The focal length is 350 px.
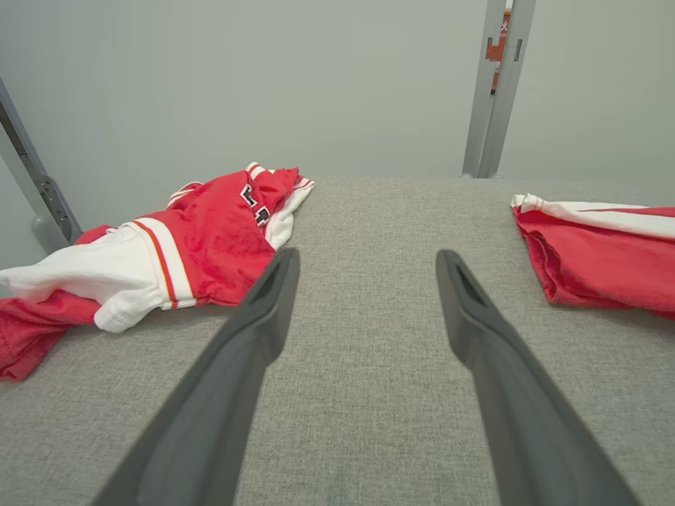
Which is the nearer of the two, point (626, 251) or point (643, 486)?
point (643, 486)

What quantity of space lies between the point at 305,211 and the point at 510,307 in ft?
0.705

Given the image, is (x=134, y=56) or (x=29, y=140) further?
(x=29, y=140)

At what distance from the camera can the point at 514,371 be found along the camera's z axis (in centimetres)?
6.5

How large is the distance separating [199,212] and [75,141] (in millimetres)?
711

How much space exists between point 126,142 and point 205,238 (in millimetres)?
658

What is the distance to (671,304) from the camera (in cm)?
18.7

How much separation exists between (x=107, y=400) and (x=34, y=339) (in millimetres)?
73

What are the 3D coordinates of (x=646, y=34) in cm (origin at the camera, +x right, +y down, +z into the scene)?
(54.2, -38.4, 53.6)

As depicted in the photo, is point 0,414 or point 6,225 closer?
point 0,414

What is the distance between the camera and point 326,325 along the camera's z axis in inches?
9.15

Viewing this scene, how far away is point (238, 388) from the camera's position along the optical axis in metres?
0.069

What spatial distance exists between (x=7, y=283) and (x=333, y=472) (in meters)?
0.256

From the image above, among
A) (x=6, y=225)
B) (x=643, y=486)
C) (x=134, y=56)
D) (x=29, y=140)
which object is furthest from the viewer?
(x=29, y=140)

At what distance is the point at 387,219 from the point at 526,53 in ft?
1.658

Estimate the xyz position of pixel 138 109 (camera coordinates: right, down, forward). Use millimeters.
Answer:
(-410, -296, 712)

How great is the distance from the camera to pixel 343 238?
1.016ft

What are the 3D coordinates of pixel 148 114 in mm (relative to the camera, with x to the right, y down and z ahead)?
(-392, -288, 715)

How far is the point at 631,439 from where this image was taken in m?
0.162

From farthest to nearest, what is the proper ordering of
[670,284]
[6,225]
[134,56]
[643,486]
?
[134,56]
[6,225]
[670,284]
[643,486]

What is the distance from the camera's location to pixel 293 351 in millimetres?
219

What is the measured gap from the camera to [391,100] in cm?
65.4

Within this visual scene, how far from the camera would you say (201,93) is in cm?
68.1
